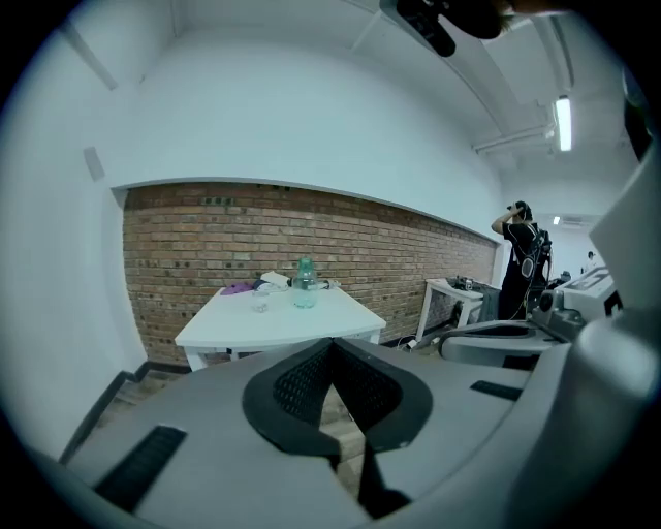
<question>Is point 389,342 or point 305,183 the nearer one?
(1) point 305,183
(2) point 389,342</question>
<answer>(1) point 305,183</answer>
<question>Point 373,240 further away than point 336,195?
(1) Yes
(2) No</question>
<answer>(1) Yes</answer>
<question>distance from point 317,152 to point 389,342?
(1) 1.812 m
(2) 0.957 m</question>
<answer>(1) 1.812 m</answer>
